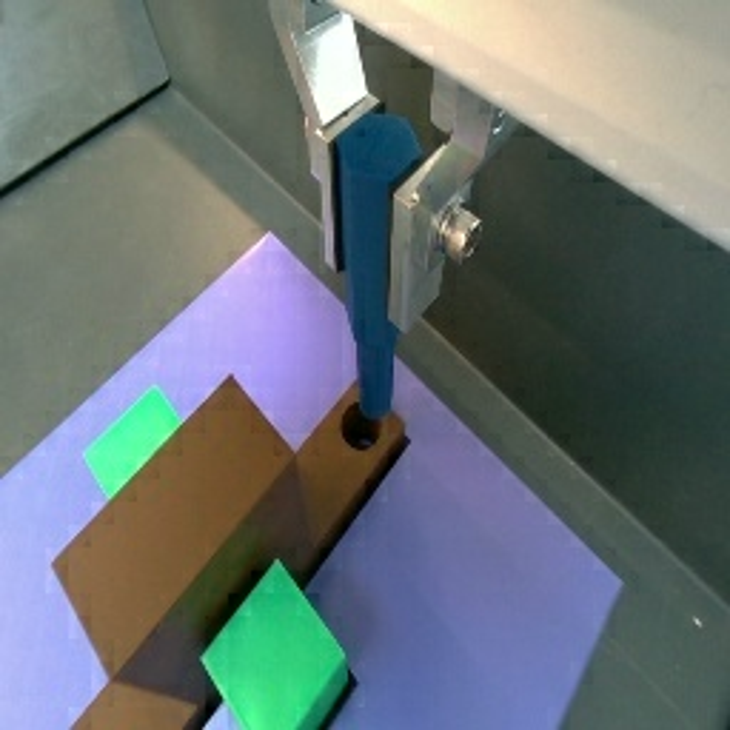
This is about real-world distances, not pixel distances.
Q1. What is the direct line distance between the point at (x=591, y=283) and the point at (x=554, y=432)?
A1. 7.9 cm

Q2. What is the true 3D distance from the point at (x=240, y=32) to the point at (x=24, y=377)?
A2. 23.7 cm

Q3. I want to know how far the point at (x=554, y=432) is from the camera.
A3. 27.2 cm

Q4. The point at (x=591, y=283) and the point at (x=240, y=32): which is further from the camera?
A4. the point at (x=240, y=32)

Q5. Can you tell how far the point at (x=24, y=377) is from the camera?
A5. 29.3 cm

